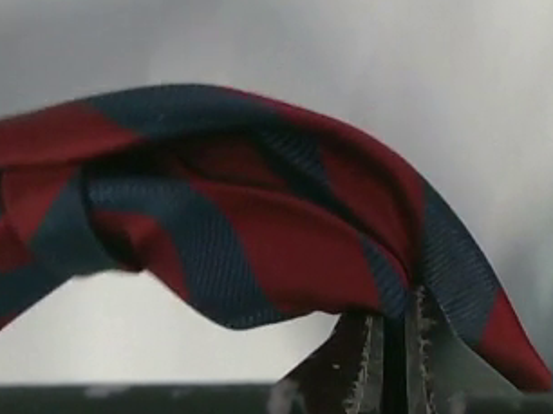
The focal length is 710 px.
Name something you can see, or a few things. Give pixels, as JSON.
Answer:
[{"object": "tie", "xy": [214, 212]}]

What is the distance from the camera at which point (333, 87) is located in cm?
23.3

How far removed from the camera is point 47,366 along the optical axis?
24.4 cm

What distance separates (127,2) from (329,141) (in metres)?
0.09

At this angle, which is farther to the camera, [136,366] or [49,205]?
[136,366]

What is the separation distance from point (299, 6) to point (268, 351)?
11.7 centimetres

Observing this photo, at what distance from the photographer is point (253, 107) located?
0.16m

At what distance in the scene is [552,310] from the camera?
0.28m

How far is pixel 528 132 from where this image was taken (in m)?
0.25

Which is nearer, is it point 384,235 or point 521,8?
point 384,235

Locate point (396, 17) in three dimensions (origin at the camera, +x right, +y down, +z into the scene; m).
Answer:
(0.038, -0.060, 0.226)

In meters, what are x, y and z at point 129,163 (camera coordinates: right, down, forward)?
(-0.032, -0.009, 0.164)

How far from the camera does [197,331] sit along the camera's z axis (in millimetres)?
248

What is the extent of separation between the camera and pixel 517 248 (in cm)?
27.1

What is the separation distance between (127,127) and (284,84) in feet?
0.26

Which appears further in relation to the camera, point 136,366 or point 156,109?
point 136,366

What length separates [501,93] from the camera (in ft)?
0.80

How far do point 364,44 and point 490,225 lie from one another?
0.09m
